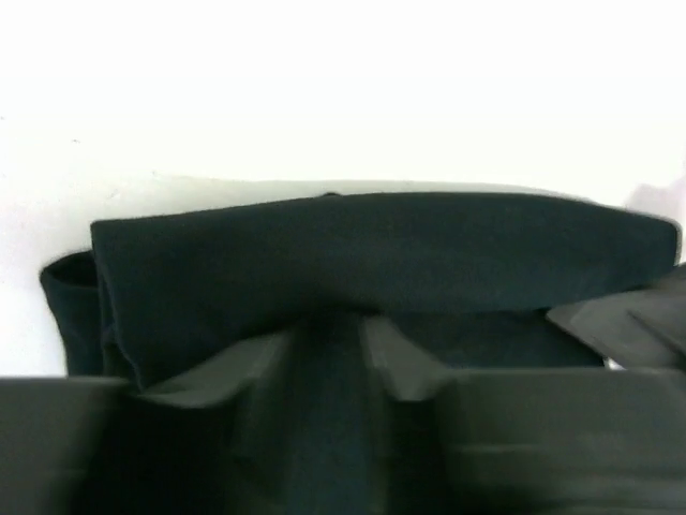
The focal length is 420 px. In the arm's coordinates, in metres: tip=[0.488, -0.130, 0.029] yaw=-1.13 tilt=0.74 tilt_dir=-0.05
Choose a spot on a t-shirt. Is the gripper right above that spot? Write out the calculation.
T-shirt: at (375, 253)
Going straight down, the gripper lands at: (325, 307)
Gap right in the picture ≈ 0.020 m
Gap up in the picture ≈ 0.018 m
Picture right, in the arm's axes = (cos(yaw), sin(yaw)) = (cos(-1.13), sin(-1.13)) = (0.427, -0.904)
Picture up, in the arm's axes = (-sin(yaw), cos(yaw)) = (0.904, 0.427)
Move = gap right × picture right + gap up × picture up = 0.020 × (0.427, -0.904) + 0.018 × (0.904, 0.427) = (0.025, -0.010) m
Target = tip + move = (0.488, -0.130) + (0.025, -0.010) = (0.513, -0.140) m
Distance to move = √(0.025² + (-0.010)²) = 0.027 m
Lined up (within 0.02 m)? 0.027 ≥ 0.02, so no
